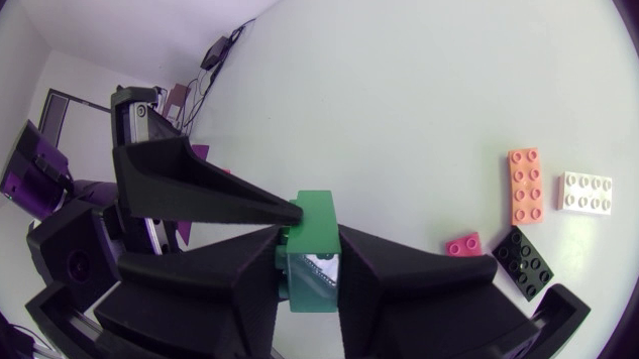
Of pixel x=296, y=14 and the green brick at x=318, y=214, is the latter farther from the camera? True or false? False
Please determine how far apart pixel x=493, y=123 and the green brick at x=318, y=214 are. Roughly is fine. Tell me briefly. 193 mm or so.
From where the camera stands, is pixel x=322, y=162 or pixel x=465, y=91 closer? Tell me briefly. Pixel x=465, y=91, it seems.
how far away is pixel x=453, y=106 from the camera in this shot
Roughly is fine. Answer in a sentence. Its depth is about 205 mm.
